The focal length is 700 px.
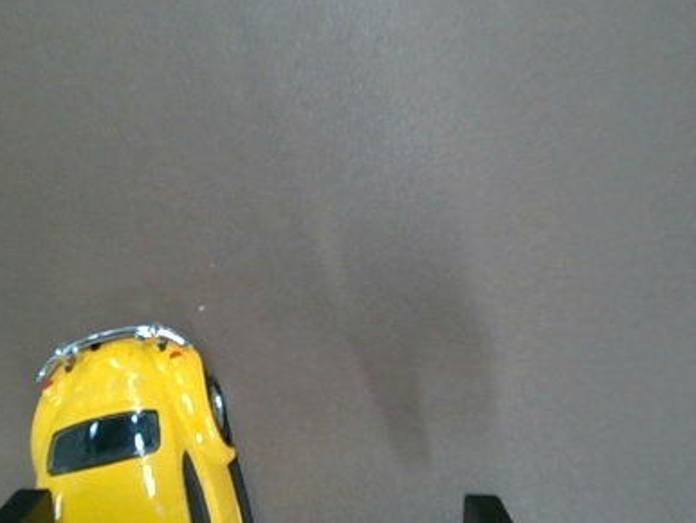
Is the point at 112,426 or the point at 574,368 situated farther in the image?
the point at 574,368

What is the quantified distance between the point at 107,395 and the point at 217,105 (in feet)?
0.265

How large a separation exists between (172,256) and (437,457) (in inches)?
3.41

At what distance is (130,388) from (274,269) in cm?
5.0

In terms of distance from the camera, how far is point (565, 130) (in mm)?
185

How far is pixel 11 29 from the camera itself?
18.5cm

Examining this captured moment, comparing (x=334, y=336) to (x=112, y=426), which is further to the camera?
(x=334, y=336)

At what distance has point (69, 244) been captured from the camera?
18.3cm

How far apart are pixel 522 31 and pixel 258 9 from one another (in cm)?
7.0

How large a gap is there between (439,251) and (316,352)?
0.041 metres

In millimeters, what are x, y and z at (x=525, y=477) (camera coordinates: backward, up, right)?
(-182, -55, 45)

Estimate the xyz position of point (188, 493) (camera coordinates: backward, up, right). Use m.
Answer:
(-0.152, -0.051, -0.035)

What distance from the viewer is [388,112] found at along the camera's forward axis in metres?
0.185

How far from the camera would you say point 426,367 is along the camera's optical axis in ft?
0.599

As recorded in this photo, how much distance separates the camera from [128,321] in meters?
0.182

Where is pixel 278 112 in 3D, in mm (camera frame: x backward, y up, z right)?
(-185, 40, -19)

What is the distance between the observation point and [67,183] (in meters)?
0.184

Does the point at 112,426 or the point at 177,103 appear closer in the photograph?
the point at 112,426

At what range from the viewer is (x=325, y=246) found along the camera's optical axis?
0.184 metres

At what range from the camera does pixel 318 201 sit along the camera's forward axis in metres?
0.184

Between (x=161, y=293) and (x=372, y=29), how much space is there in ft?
0.294
